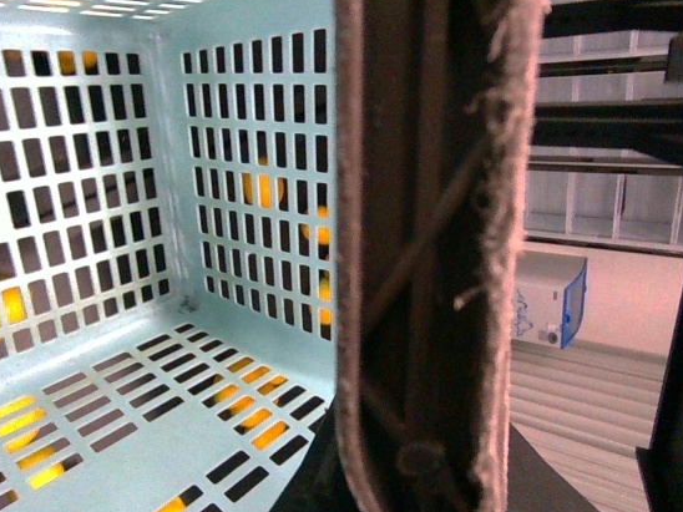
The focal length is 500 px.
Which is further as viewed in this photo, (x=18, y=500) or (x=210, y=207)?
(x=210, y=207)

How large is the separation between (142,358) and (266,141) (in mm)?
163

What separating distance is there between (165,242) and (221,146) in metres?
0.086

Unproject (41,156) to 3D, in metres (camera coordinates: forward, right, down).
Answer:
(0.281, -0.170, -0.056)

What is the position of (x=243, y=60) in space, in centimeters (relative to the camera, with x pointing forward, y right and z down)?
(29.2, -5.8, -11.5)

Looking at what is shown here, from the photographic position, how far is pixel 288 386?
1.024 ft

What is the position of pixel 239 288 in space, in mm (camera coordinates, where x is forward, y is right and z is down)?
(350, -71, 23)

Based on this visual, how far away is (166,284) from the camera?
367 mm

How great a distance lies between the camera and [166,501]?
23.5cm

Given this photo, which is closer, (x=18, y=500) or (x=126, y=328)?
(x=18, y=500)

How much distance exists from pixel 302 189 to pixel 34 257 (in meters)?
0.161

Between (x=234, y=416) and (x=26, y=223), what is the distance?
16.2cm

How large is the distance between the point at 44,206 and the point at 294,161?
5.79 inches

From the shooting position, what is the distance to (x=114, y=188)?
0.320 meters

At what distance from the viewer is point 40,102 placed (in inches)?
10.78

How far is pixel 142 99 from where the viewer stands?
0.320m

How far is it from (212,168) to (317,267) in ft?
0.321

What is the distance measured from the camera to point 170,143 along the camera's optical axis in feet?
1.105

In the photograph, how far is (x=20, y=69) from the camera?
10.48 inches

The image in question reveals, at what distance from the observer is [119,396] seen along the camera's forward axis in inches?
11.75

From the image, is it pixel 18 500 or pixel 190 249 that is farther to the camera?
pixel 190 249
